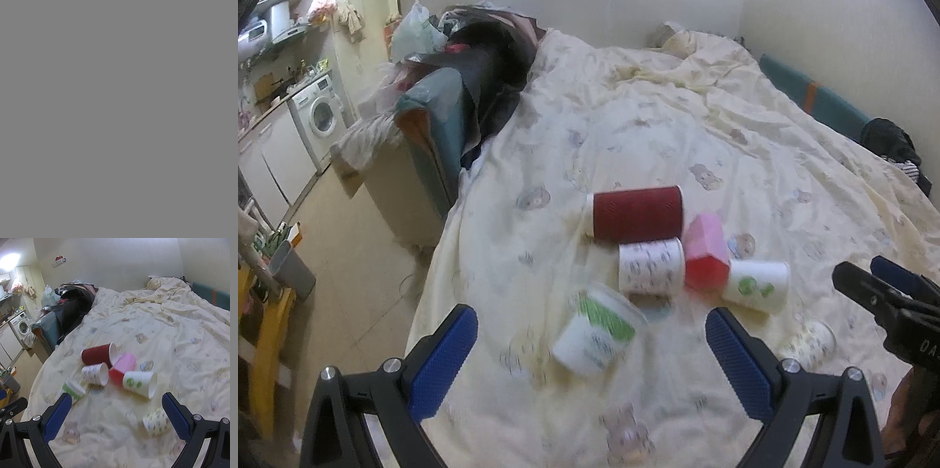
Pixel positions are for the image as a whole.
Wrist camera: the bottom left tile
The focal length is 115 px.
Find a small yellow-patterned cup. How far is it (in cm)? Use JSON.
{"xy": [156, 422], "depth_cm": 20.3}
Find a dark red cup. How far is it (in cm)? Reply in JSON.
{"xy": [99, 354], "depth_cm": 38.4}
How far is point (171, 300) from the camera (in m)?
0.81
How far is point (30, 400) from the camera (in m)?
0.31
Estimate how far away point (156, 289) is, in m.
0.98
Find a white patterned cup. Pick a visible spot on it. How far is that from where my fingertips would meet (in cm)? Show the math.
Where the fingertips would meet: at (117, 393), depth: about 12.9 cm
White patterned cup: at (95, 373), depth: about 32.9 cm
Forward = object depth - fingertip depth = 32.9 - 12.9 = 20.0 cm
Right of the fingertips: about -6.4 cm
Down from the fingertips: about -0.1 cm
Distance = sqrt(forward^2 + right^2 + down^2) = sqrt(20.0^2 + (-6.4)^2 + (-0.1)^2) = 21.0 cm
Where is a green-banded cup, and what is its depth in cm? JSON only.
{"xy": [73, 390], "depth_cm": 29.5}
